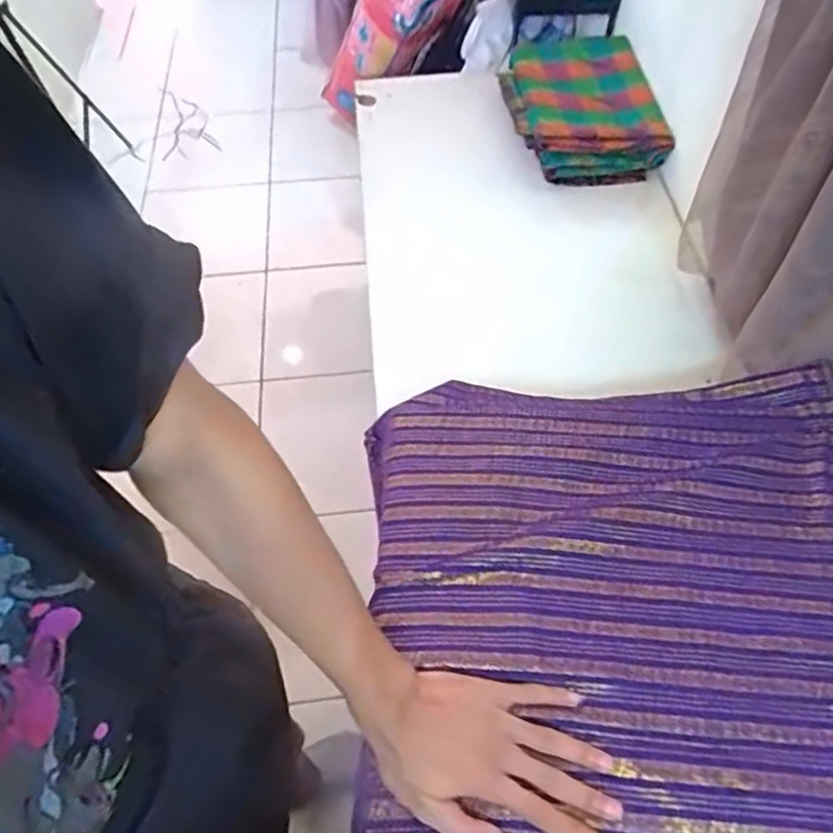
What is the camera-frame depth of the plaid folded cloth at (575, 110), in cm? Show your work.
Edge pixels: (508, 110), (661, 111)
Actual size across the line of sight ≈ 26.2 cm
Size in the image = √((661 − 508)² + (111 − 110)²) = 153 px
Focal length ≈ 640 px
Depth = focal length × actual size / size in the image = 640 × 26.2 / 153 = 109.6 cm
